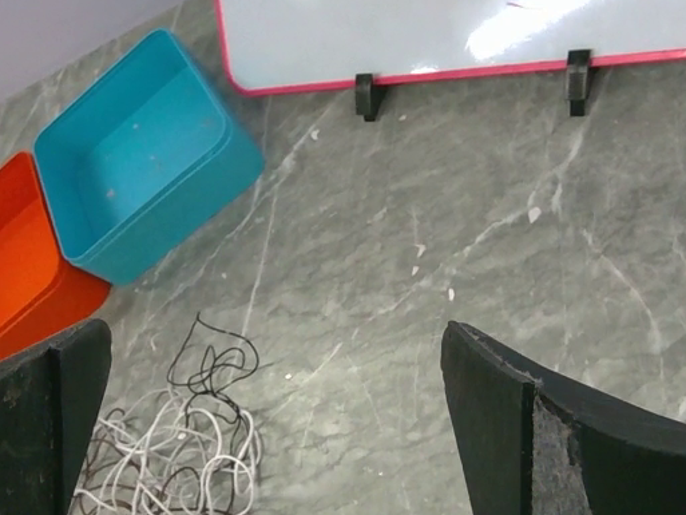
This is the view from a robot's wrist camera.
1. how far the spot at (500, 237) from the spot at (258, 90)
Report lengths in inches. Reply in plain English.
The Euclidean distance from the spot at (500, 237) to the spot at (258, 90) measures 9.9 in.
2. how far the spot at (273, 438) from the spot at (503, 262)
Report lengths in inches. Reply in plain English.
The Euclidean distance from the spot at (273, 438) to the spot at (503, 262) measures 7.8 in.
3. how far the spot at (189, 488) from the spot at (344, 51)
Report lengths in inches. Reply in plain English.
The Euclidean distance from the spot at (189, 488) to the spot at (344, 51) measures 13.9 in.
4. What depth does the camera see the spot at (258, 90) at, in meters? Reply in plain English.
From the lens, the spot at (258, 90) is about 0.510 m away.
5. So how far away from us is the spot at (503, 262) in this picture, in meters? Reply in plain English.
The z-distance from the camera to the spot at (503, 262) is 0.389 m.
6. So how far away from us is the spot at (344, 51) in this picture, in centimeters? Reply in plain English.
The spot at (344, 51) is at a depth of 45.9 cm.
